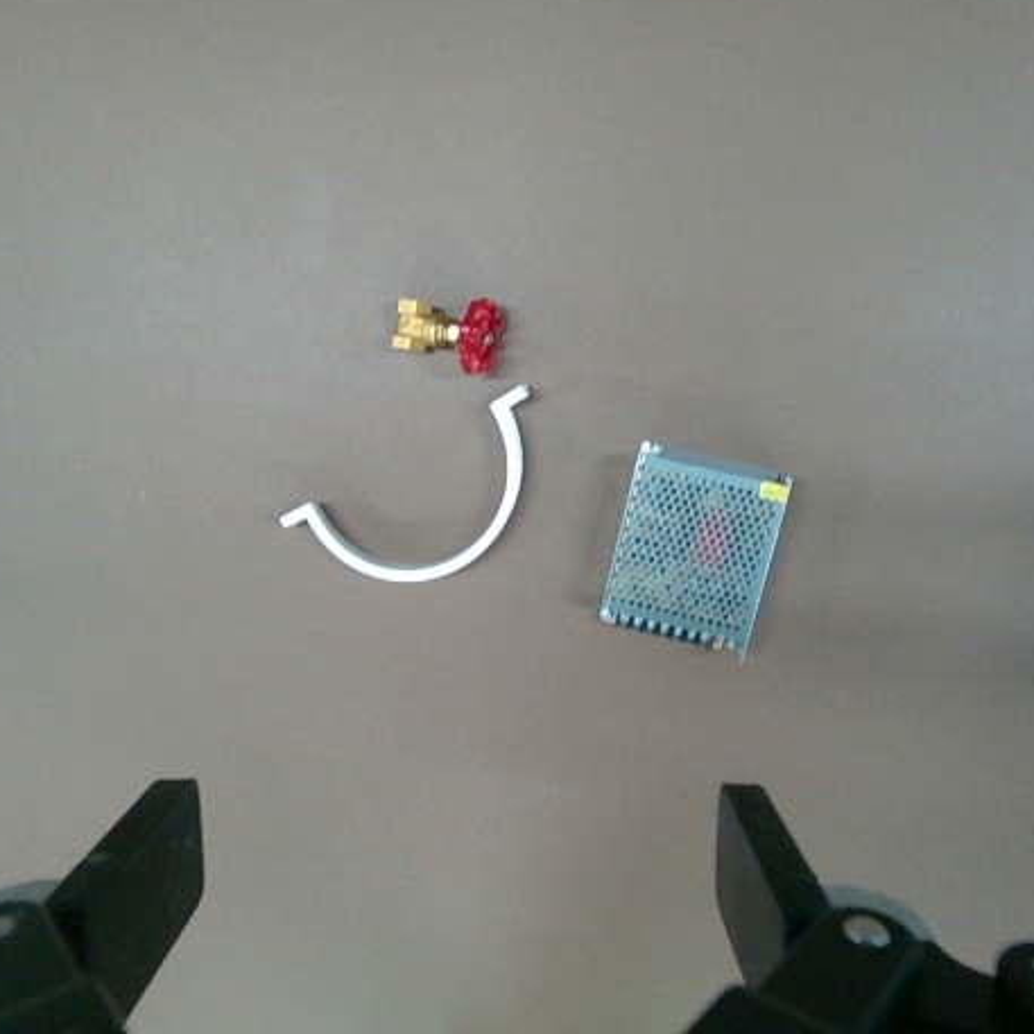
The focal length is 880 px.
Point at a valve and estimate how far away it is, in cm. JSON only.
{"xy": [424, 331], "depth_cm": 59.6}
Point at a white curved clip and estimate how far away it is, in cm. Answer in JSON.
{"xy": [313, 514], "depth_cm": 62.3}
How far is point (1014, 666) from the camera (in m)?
0.609
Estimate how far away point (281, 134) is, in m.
0.613
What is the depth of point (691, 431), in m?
0.611
